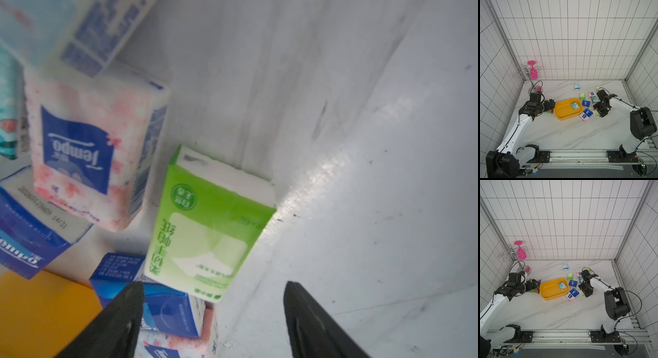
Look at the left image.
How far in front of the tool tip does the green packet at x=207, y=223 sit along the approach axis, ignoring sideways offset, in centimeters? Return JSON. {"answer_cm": 1.2}
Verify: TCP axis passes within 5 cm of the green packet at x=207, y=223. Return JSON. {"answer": true}
